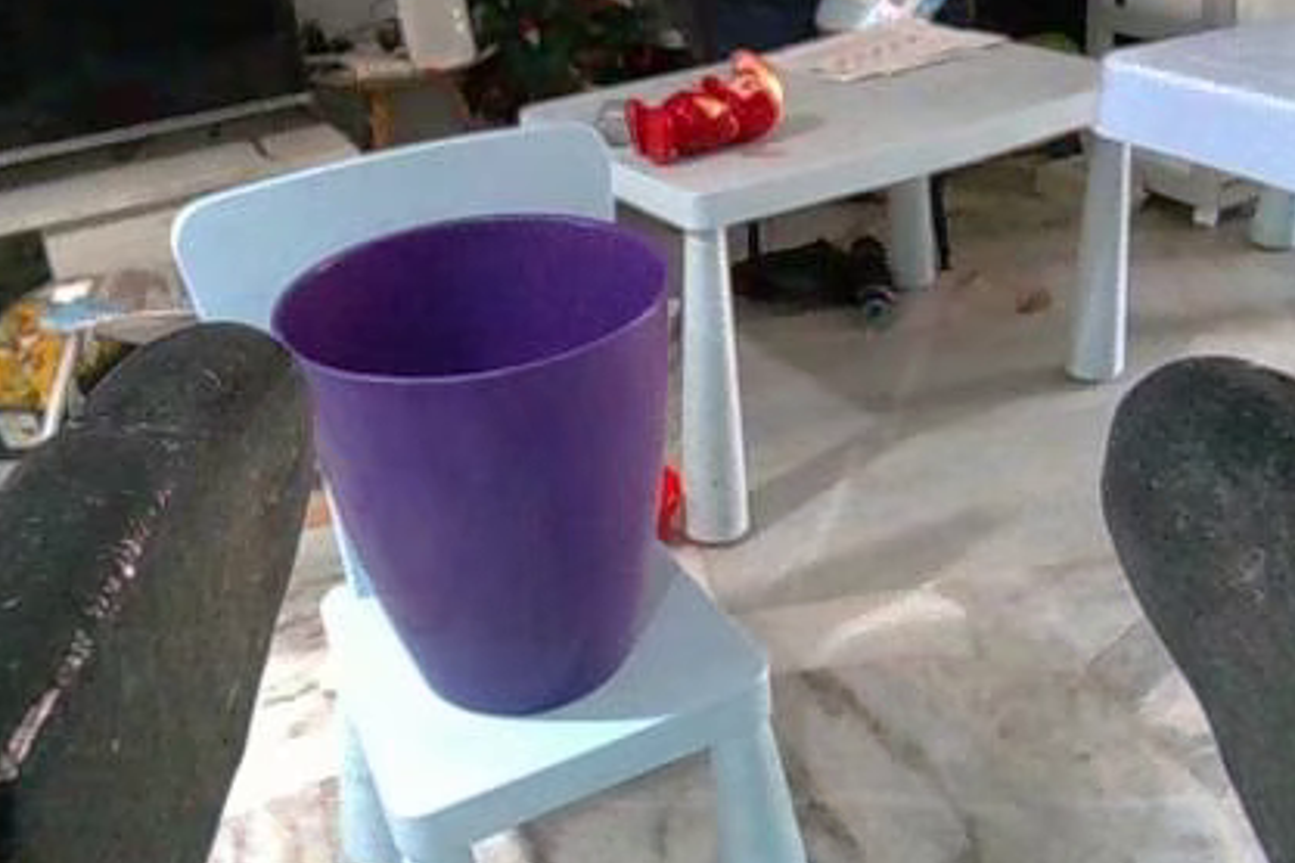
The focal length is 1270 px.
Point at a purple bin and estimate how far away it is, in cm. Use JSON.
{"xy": [489, 532], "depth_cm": 81.4}
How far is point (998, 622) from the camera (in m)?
1.348
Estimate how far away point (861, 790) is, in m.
1.157
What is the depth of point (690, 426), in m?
1.478
